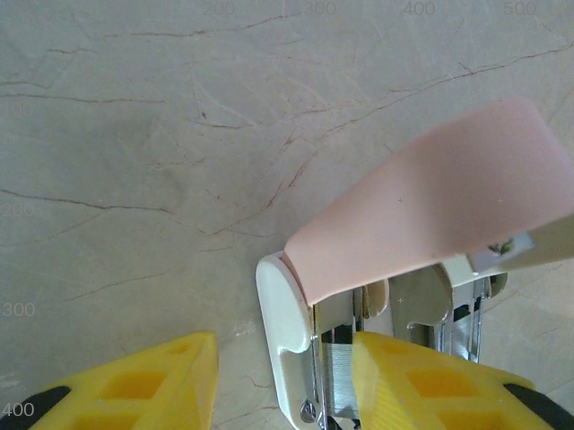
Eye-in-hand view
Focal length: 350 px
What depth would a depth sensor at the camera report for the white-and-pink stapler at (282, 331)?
9.0 centimeters.
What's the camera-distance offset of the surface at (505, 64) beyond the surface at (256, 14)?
4.1 centimeters.
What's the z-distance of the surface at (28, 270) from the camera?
7.9 centimeters.
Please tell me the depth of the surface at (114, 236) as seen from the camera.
8.6 centimeters.
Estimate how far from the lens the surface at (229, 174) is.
9.5 centimeters.
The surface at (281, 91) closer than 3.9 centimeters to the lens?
No.
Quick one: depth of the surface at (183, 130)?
8.8 centimeters.
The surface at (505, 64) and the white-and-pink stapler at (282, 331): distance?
12.8 centimeters.
